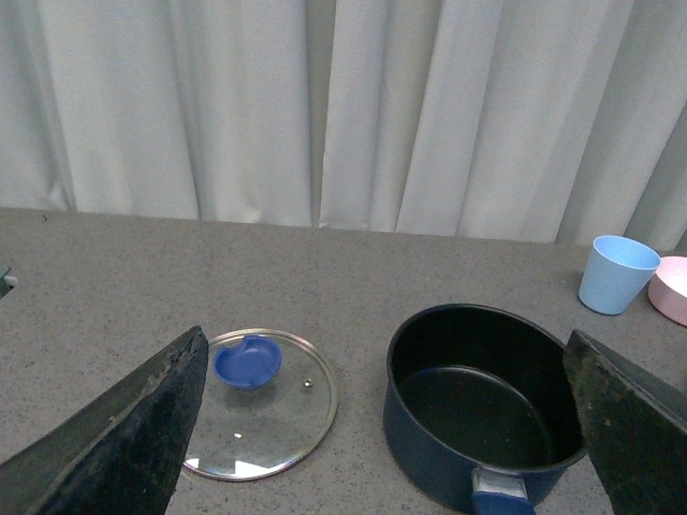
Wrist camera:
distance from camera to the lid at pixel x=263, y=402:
41.1 centimetres
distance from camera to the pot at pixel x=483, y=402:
41.9 centimetres
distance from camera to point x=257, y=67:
56.4 centimetres
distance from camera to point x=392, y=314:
53.5 centimetres
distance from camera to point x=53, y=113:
62.4 centimetres
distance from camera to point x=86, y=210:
69.8 centimetres
